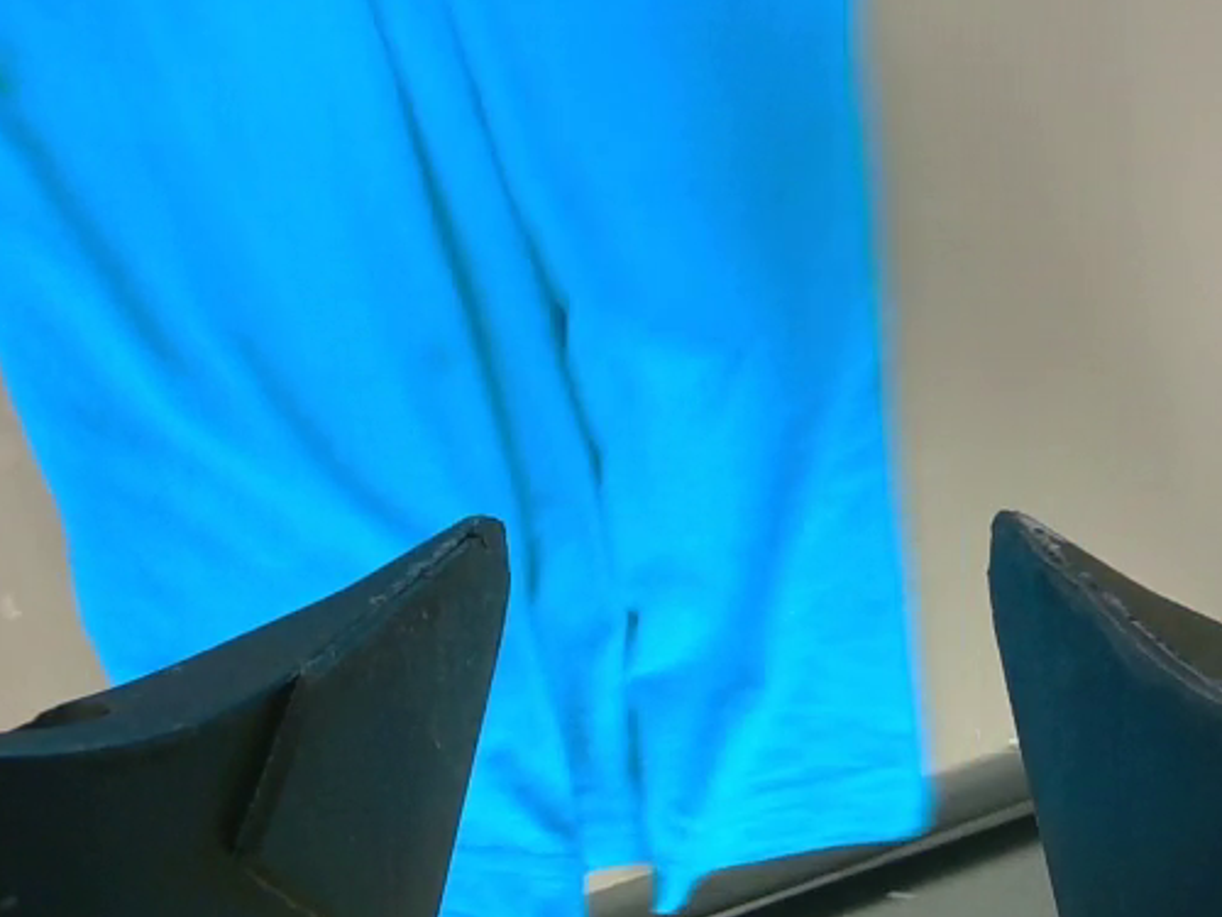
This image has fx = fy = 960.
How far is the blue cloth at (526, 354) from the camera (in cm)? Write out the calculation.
Real size ≈ 22.7 cm
Edges: (16, 403), (877, 322)
Size in pixels = √((877 - 16)² + (403 - 322)²) = 865 px
Depth = focal length × real size / size in pixels = 960 × 22.7 / 865 = 25.2 cm
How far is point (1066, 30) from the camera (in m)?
0.274
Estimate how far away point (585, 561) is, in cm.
27.6
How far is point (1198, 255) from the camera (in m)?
0.299
